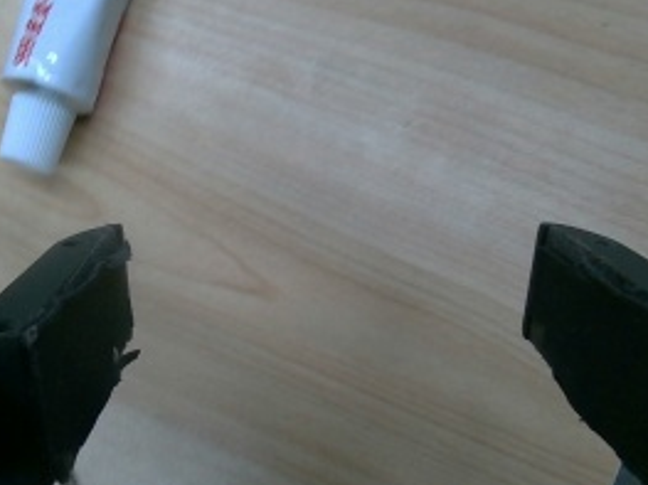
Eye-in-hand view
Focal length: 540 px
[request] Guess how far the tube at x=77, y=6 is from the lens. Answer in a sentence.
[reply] It's 12.1 cm away.
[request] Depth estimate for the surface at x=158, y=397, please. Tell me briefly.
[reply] Roughly 13.5 cm.
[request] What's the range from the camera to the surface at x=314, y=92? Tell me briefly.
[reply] Roughly 14.1 cm.
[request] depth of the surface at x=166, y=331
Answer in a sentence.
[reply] It's roughly 13.6 cm from the lens.
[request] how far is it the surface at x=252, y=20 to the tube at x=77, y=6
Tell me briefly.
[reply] Somewhere around 4.4 cm.
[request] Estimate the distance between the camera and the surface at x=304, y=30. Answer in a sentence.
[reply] That's 14.2 cm.
